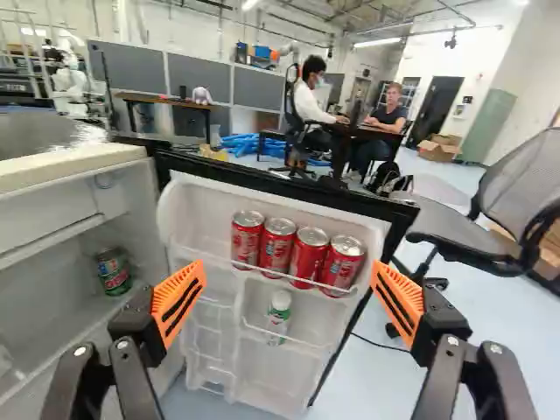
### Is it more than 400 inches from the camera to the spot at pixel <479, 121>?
no

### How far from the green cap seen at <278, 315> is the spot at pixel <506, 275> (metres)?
Close to 0.952 metres.

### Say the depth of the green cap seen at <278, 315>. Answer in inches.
Depth: 16.9 inches.

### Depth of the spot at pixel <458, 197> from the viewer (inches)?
Approximately 126.2 inches.

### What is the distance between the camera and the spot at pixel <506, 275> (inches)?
I'd estimate 31.6 inches.

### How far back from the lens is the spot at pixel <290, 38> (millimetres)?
That's 6492 millimetres.

